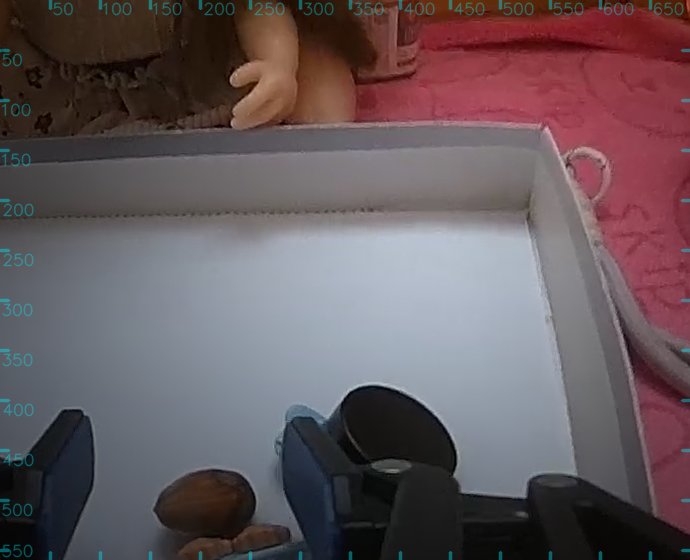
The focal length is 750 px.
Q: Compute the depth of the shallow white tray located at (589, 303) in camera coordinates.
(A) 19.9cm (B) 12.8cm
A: A
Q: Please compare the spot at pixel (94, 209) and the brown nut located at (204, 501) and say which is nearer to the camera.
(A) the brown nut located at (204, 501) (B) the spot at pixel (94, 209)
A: A
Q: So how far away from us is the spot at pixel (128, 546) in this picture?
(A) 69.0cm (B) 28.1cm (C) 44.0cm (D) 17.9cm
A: D
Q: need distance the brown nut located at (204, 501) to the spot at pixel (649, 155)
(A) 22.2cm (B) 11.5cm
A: A
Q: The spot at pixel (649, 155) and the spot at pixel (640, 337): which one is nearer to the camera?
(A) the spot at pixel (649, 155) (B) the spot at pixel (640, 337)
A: B
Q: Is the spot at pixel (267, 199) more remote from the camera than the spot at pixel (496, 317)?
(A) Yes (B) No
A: A
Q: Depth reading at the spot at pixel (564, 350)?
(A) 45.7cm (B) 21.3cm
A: B
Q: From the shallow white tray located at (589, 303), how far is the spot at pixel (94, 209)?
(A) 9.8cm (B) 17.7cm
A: B
